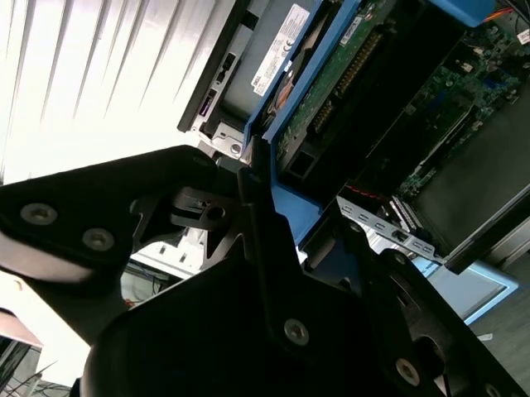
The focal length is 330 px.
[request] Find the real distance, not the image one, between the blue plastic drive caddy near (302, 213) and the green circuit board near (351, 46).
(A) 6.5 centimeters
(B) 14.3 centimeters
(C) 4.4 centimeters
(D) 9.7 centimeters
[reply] A
